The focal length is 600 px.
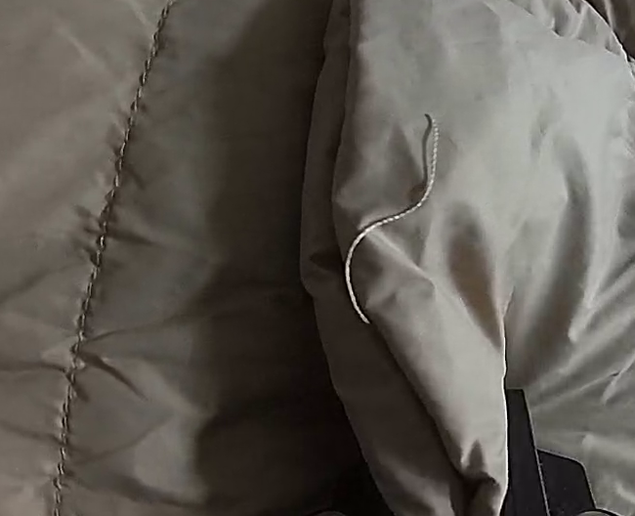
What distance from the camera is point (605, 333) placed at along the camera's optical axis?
0.114m

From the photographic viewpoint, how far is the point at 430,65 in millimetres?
104

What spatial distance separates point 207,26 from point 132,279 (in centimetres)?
4.8

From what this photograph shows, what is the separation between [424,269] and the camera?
3.69 inches

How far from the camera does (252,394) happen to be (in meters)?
0.103

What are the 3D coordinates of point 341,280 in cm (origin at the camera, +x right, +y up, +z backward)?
(0.4, -0.4, -9.5)

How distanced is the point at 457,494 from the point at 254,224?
0.185 feet

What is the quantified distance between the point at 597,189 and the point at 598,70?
0.112 ft

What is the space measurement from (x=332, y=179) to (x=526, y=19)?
0.065 m

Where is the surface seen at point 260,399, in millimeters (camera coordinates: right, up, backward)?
(-10, -24, -103)

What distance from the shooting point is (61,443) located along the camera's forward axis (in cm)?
9.4

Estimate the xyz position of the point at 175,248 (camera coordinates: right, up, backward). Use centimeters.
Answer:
(-2.5, 0.2, -10.3)

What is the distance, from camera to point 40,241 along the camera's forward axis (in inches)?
3.80

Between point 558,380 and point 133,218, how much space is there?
0.085m

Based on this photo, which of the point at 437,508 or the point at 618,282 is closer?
the point at 437,508

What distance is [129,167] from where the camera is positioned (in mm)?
102

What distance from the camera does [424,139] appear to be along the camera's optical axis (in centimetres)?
9.9

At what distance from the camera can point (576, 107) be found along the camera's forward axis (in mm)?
119

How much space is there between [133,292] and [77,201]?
0.018m
